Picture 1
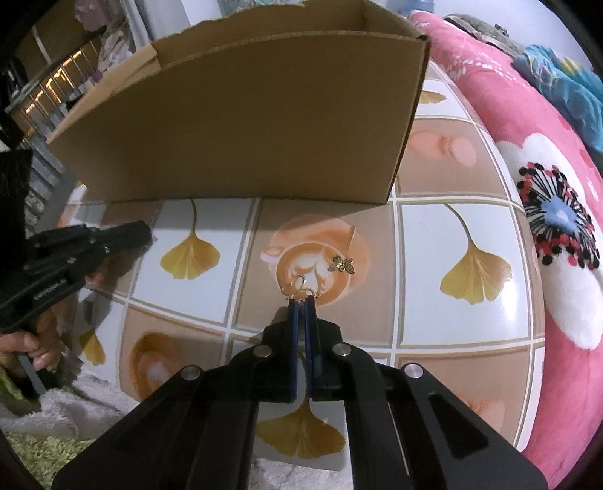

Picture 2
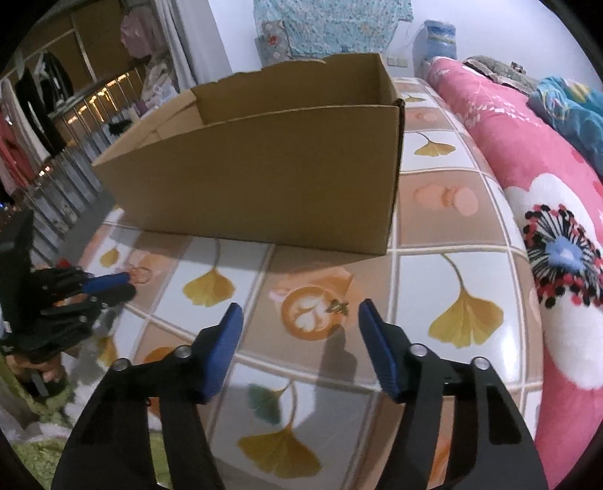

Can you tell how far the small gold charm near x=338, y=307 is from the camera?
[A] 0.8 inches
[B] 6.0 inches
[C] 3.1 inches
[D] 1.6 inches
B
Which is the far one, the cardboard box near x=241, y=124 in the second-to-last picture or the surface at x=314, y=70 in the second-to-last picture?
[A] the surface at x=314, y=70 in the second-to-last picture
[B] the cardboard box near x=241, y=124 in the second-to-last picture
B
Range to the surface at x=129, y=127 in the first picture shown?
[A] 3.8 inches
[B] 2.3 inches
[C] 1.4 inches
A
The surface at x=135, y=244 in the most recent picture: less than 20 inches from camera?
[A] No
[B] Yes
B
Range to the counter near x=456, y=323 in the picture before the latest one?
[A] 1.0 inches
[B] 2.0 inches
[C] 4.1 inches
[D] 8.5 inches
C
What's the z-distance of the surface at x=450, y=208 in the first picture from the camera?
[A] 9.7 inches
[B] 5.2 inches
B
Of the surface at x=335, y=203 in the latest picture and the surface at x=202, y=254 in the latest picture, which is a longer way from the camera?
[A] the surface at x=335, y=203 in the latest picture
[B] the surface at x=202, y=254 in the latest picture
B
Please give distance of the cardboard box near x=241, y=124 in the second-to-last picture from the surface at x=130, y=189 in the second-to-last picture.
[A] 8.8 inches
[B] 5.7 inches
B
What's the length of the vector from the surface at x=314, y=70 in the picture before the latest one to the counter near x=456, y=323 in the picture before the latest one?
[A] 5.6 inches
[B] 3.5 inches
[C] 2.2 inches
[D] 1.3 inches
A
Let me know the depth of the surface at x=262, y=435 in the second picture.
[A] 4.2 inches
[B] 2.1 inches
A
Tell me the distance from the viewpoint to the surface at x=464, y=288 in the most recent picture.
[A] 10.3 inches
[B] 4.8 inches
B
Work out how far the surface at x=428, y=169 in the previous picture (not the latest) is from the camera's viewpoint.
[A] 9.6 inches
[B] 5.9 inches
B
